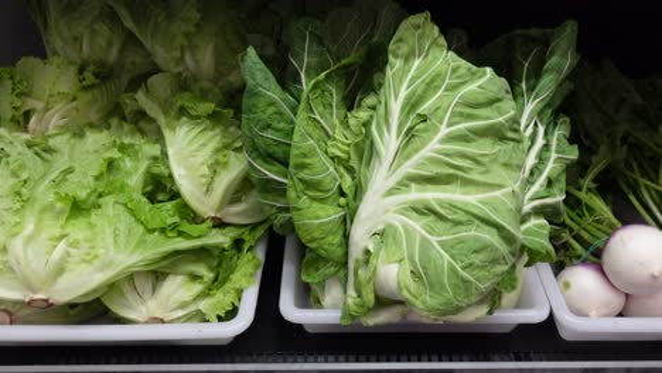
Question: What depth would a depth sensor at the camera report for the lettuce seen at (188, 286) (inches)? Roughly is fine. Tell me briefly.
Answer: The lettuce seen at (188, 286) sits 40 inches from the camera.

Question: What depth would a depth sensor at the camera report for the white plastic tray seen at (331, 318) (inches)? Roughly is fine. Tell me briefly.
Answer: The white plastic tray seen at (331, 318) sits 39 inches from the camera.

Question: What depth would a depth sensor at the camera report for the white turnip seen at (590, 291) (inches)? Roughly is fine. Tell me briefly.
Answer: The white turnip seen at (590, 291) sits 41 inches from the camera.

Question: What depth would a depth sensor at the camera report for the collard green leaf seen at (436, 181) (inches)? Roughly is fine. Tell me briefly.
Answer: The collard green leaf seen at (436, 181) sits 36 inches from the camera.

Question: What depth would a depth sensor at the camera report for the leafy green vegetable seen at (539, 123) (inches)? Roughly is fine. Tell me briefly.
Answer: The leafy green vegetable seen at (539, 123) sits 40 inches from the camera.

